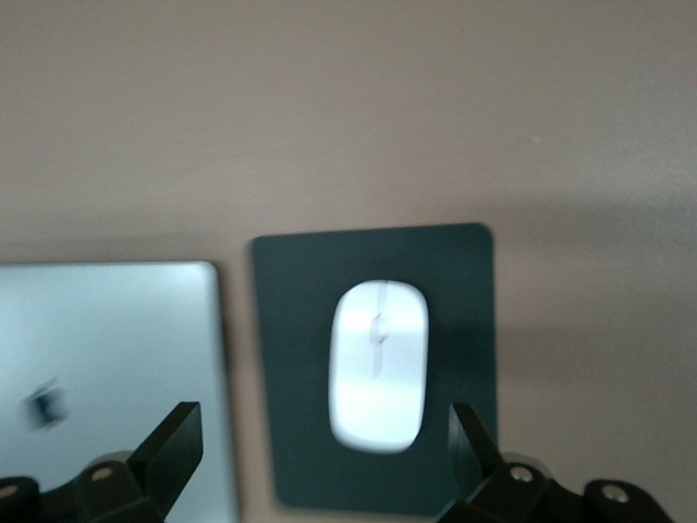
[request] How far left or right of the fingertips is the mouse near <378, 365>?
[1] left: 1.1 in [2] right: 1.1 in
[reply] 2
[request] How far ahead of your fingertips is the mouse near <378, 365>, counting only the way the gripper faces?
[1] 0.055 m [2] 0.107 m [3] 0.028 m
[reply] 2
